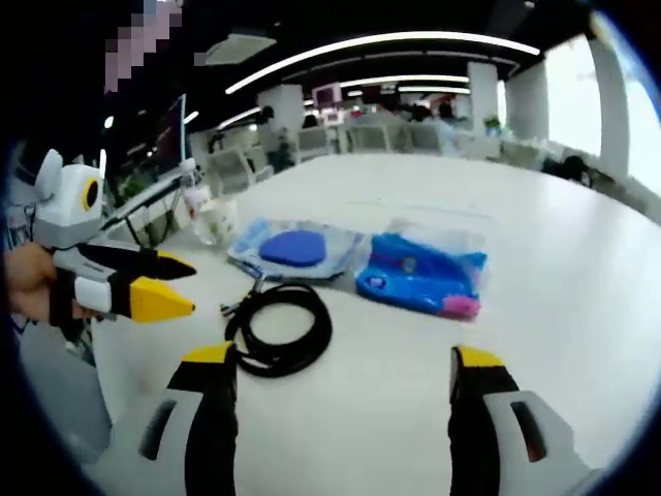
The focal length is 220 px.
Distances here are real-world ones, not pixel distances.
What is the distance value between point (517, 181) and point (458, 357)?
714 mm

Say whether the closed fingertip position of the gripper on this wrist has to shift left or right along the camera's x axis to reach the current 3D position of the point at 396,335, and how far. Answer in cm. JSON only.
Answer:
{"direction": "right", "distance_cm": 3.9}

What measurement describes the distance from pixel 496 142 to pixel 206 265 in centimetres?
325.6

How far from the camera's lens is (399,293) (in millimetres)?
213

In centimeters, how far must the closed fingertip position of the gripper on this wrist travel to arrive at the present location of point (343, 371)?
5.6

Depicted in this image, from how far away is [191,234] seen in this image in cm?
47.1

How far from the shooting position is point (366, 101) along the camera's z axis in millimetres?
2751

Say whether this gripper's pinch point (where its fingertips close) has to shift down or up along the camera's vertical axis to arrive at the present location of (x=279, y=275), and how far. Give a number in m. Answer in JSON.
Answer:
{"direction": "up", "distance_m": 0.026}

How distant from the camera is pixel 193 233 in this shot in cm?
47.3

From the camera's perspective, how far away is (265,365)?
17.1cm

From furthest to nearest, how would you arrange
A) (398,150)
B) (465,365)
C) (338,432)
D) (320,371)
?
(398,150) > (320,371) > (338,432) > (465,365)

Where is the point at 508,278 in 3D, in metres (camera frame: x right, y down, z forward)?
(0.206, 0.033, 0.209)

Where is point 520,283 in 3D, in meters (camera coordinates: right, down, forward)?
(0.218, 0.039, 0.198)

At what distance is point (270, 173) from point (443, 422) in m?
2.350

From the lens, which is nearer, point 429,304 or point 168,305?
point 168,305

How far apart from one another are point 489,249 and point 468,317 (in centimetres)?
13.6

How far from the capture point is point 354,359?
17.1 cm

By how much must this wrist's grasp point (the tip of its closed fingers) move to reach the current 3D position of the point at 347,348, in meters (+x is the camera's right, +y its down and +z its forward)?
(-0.005, 0.030, 0.053)

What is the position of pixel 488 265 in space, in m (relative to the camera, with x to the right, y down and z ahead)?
(0.191, 0.017, 0.237)

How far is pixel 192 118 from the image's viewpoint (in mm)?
3611

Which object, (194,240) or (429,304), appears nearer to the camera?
(429,304)

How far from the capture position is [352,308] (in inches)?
8.64

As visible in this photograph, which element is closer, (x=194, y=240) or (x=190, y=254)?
(x=190, y=254)

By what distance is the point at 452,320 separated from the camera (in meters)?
0.183

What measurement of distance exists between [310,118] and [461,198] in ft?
9.428

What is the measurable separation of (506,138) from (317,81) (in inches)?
176.60

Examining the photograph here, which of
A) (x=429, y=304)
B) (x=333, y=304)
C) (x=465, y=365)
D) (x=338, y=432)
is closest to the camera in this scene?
(x=465, y=365)
